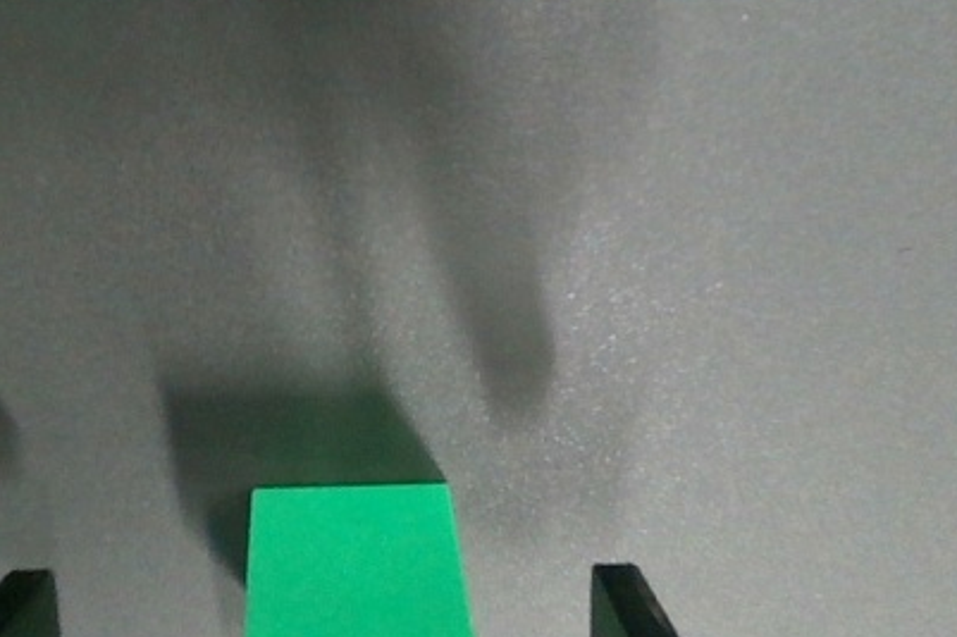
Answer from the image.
the green cube at pixel column 356, row 633 horizontal offset from tool tip - 0.2 inches right.
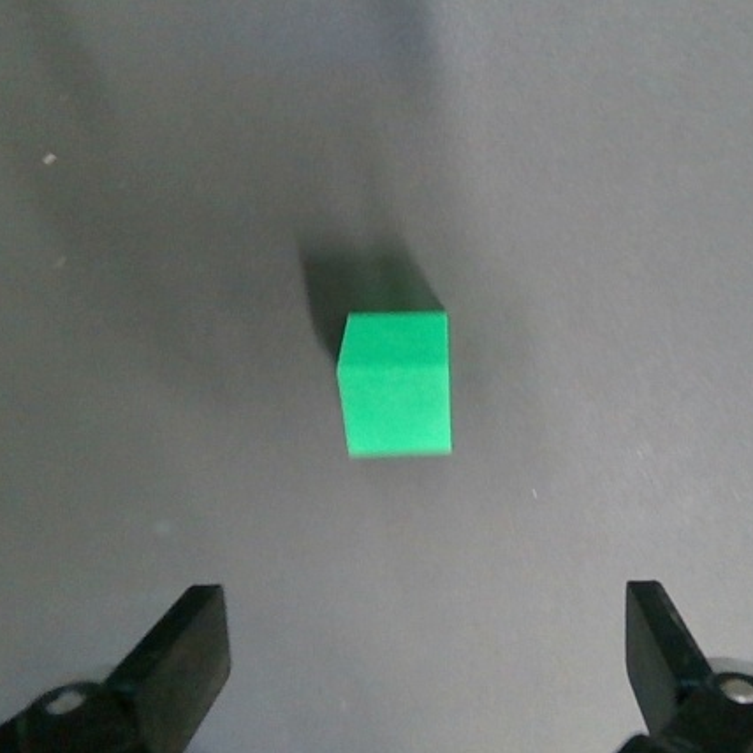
the cube at pixel column 398, row 386 horizontal offset from tool tip - 0.5 inches left.
